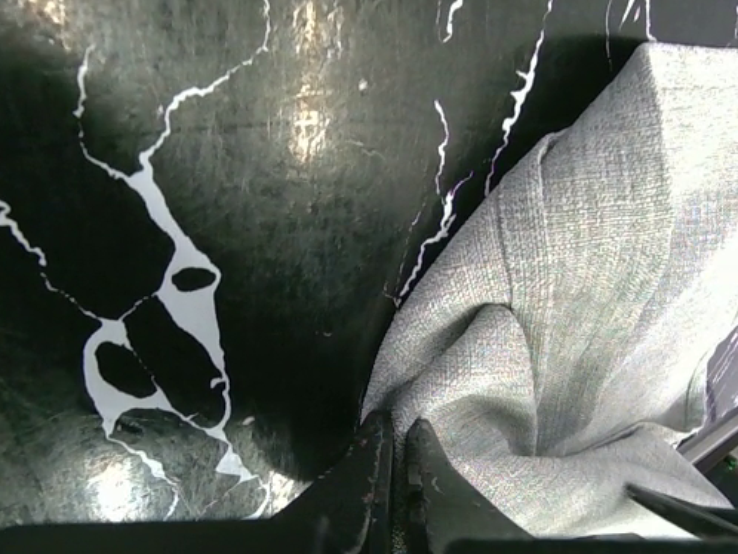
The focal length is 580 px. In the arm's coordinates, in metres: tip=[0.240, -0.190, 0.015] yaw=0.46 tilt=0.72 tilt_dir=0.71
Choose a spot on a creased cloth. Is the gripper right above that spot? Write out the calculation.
Creased cloth: at (552, 344)
Going straight down, the gripper lands at: (385, 407)
Gap right in the picture: about 0.053 m
Gap up in the picture: about 0.002 m
Picture right, in the arm's axes = (cos(yaw), sin(yaw)) = (cos(0.46), sin(0.46)) = (0.896, 0.444)
Picture up, in the arm's axes = (-sin(yaw), cos(yaw)) = (-0.444, 0.896)
Move = gap right * picture right + gap up * picture up = 0.053 * (0.896, 0.444) + 0.002 * (-0.444, 0.896) = (0.047, 0.025) m
Target = tip + move = (0.240, -0.190) + (0.047, 0.025) = (0.287, -0.165) m
Distance to move = sqrt(0.047^2 + 0.025^2) = 0.053 m
Lined up (within 0.02 m)? 0.053 >= 0.02, so no
